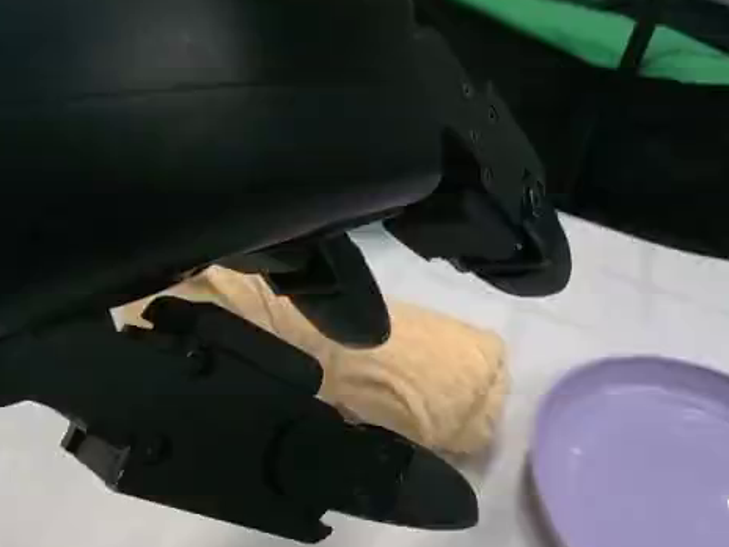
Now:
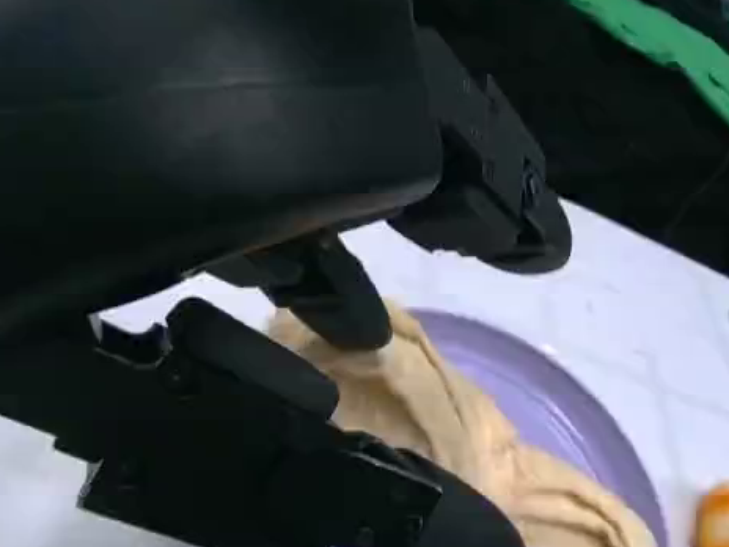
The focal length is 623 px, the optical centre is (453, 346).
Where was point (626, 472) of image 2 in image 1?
out of view
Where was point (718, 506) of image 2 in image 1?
out of view
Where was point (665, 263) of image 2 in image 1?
out of view
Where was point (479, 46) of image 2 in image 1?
[665, 148]
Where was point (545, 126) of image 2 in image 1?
out of view
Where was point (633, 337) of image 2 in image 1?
out of view
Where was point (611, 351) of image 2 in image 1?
out of view
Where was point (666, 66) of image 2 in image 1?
out of view
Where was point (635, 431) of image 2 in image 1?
out of view
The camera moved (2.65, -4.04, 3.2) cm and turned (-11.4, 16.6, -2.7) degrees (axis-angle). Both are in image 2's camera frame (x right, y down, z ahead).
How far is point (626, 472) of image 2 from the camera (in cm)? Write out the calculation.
Match in image 1: out of view, so can't triangulate
Depth by eye ≈ 32.8 cm
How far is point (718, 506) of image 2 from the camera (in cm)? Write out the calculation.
Match in image 1: out of view, so can't triangulate
Depth by eye ≈ 34.2 cm
